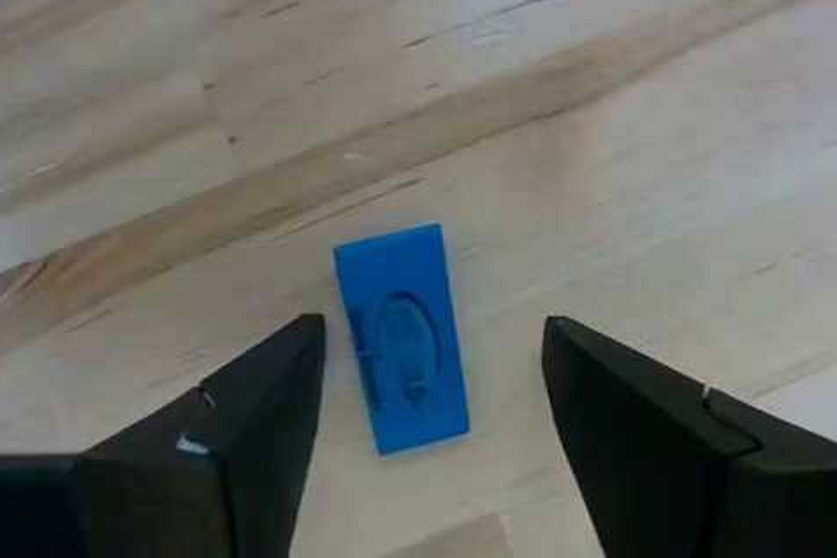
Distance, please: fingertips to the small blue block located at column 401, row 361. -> approximately 9 mm
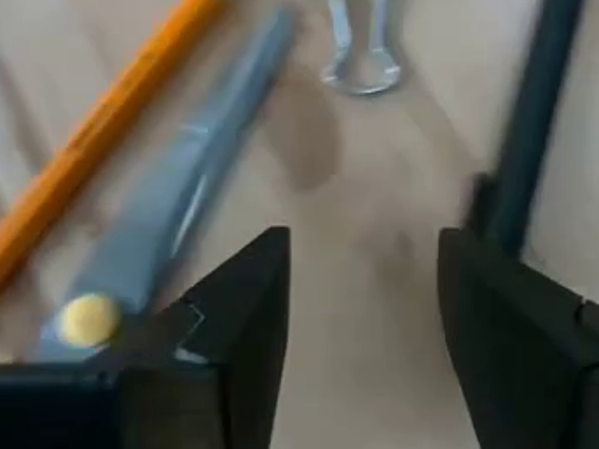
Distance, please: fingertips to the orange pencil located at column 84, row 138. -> approximately 65 mm
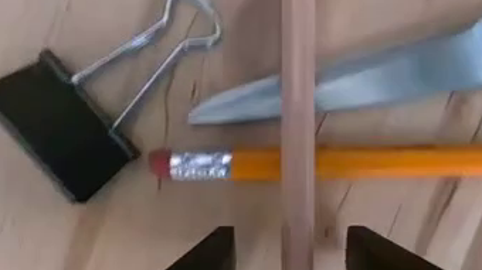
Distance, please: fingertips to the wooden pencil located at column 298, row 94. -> approximately 35 mm
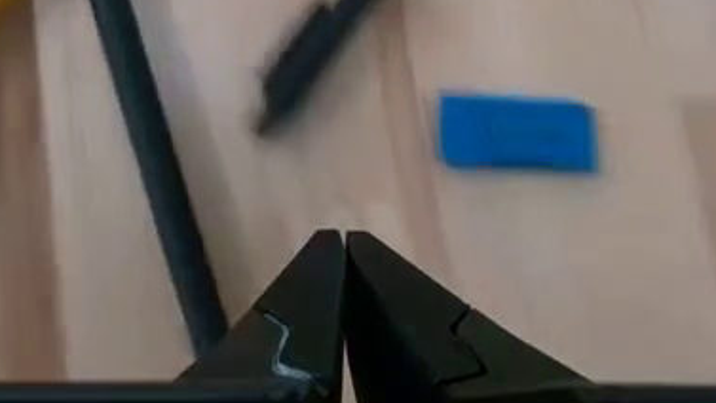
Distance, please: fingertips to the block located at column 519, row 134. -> approximately 80 mm
